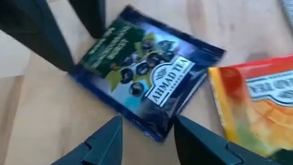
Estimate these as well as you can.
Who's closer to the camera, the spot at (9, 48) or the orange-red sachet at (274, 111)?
the orange-red sachet at (274, 111)
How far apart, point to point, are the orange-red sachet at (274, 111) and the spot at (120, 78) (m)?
around 0.074 m
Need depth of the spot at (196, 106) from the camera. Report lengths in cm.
around 10.2 cm
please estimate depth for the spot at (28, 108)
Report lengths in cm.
around 11.8 cm
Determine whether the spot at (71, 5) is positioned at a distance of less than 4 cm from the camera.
no
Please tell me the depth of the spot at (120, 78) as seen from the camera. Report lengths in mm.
around 112 mm
